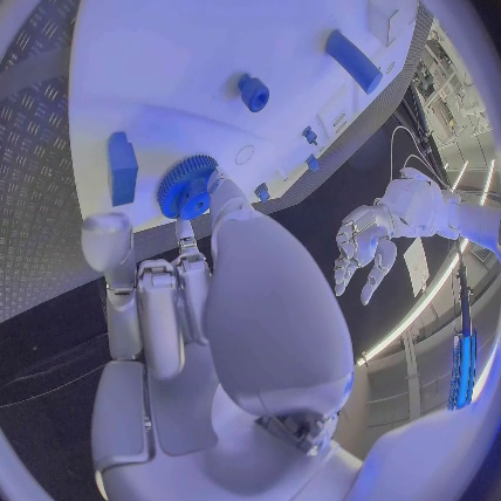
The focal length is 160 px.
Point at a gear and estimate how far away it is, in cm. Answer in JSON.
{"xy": [186, 186], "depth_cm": 11.9}
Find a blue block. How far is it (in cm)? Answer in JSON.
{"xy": [123, 167], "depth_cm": 5.9}
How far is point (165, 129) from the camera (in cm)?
8.2
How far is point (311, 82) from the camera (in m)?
0.09
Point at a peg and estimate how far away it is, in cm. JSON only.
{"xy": [254, 93], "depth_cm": 6.3}
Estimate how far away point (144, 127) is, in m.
0.07
